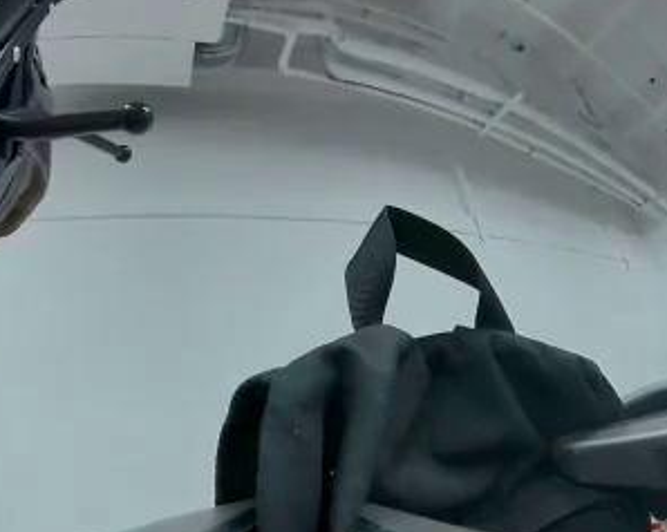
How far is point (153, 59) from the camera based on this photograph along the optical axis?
4.397ft

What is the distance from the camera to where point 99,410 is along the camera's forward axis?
87.9 cm

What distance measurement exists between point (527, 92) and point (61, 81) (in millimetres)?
2639

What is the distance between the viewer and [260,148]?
67.73 inches

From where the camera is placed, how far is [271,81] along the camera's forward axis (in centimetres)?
204.4

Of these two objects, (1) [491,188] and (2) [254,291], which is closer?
(2) [254,291]

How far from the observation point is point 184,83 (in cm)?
149.9

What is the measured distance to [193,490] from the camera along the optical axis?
0.873 m

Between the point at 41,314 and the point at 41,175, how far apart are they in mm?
1062

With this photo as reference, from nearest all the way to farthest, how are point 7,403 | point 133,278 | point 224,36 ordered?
point 7,403 < point 133,278 < point 224,36

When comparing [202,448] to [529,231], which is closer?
[202,448]

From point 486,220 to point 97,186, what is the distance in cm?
222.4

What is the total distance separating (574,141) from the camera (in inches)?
88.21

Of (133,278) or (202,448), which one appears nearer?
(202,448)

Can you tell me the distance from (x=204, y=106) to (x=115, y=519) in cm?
194.6

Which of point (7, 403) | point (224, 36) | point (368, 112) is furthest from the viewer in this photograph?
point (368, 112)

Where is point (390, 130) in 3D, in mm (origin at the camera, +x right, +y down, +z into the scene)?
(384, -906, 2260)

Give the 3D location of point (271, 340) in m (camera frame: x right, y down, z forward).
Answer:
(-0.234, 0.283, 1.249)

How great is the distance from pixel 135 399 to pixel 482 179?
2549 millimetres

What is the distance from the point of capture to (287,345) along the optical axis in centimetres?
126.6

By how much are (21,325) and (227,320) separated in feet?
2.530

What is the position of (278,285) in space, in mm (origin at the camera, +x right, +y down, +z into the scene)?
(-225, 75, 1381)

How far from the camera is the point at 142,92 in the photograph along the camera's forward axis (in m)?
1.621
